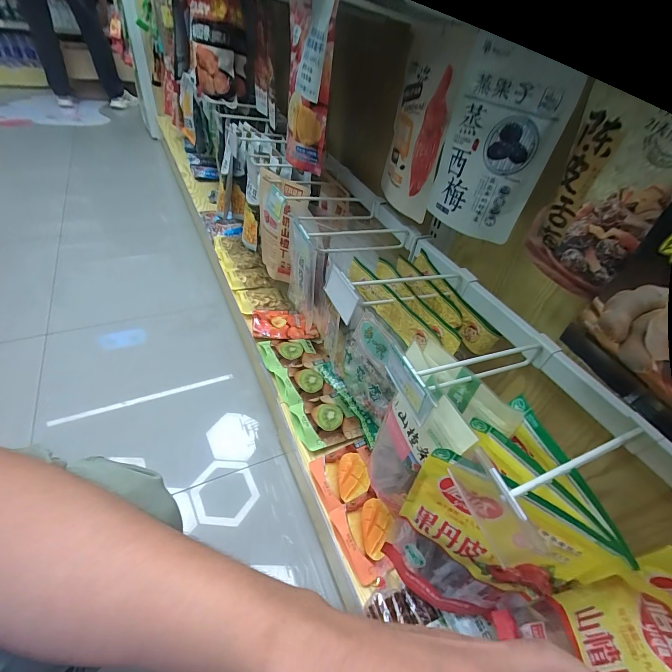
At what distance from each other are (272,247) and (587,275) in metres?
0.661

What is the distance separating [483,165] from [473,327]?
8.59 inches

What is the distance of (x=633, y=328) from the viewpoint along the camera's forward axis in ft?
0.931

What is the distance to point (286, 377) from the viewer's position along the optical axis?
0.763 metres

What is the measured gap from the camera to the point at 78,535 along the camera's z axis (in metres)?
0.201

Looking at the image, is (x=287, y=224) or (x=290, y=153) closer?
(x=290, y=153)

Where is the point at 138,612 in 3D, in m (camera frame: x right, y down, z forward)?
(-0.104, 0.146, 0.186)

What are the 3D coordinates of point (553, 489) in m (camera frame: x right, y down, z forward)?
(0.200, 0.141, 0.322)

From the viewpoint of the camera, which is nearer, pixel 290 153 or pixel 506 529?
pixel 506 529

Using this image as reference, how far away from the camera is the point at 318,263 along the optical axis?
672 mm

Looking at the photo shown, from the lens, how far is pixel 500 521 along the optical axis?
0.342 metres

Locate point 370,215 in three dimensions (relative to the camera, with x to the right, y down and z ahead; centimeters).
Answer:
(7.1, -24.5, 71.6)

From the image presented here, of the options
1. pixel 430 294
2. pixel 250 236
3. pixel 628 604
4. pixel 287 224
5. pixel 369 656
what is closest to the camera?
pixel 369 656

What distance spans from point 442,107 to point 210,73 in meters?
0.865

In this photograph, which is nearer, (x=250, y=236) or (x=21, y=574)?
(x=21, y=574)

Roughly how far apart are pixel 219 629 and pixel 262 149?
37.58 inches

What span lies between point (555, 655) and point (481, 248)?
19.93 inches

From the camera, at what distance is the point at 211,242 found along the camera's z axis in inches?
46.03

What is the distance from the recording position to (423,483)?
0.369 meters

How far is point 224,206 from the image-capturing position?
1.003 metres

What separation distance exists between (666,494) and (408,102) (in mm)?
611

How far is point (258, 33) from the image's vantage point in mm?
863

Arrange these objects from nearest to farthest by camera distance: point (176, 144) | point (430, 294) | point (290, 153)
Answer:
point (430, 294) → point (290, 153) → point (176, 144)
